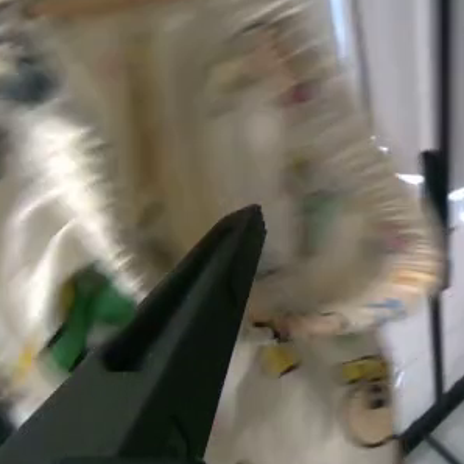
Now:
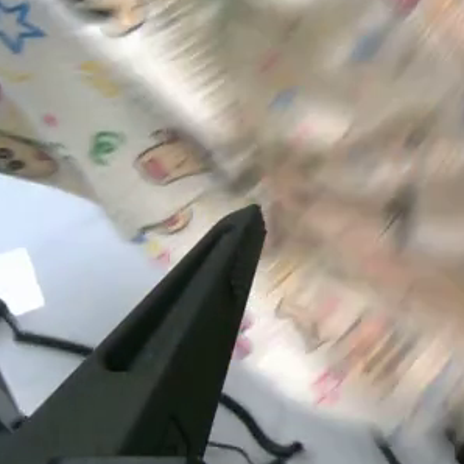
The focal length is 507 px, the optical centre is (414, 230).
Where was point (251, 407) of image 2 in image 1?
out of view
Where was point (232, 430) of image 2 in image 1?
out of view
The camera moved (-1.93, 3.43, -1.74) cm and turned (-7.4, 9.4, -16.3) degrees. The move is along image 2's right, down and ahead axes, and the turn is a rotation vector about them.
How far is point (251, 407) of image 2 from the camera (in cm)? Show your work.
Same point in image 1: out of view, so can't triangulate
Depth by eye: about 110.7 cm
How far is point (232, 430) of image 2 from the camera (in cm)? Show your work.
Same point in image 1: out of view, so can't triangulate
Depth by eye: about 104.8 cm
